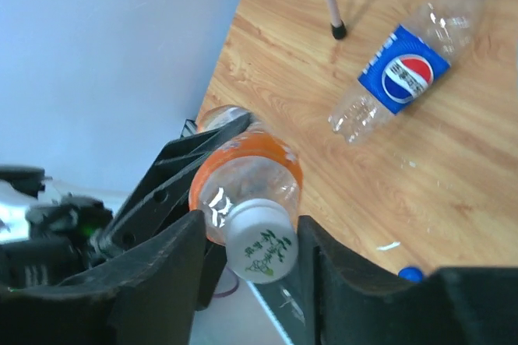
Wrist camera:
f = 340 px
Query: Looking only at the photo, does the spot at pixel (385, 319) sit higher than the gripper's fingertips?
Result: No.
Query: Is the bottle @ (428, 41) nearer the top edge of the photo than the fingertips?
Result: Yes.
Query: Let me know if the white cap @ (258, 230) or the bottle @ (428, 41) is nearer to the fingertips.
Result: The white cap.
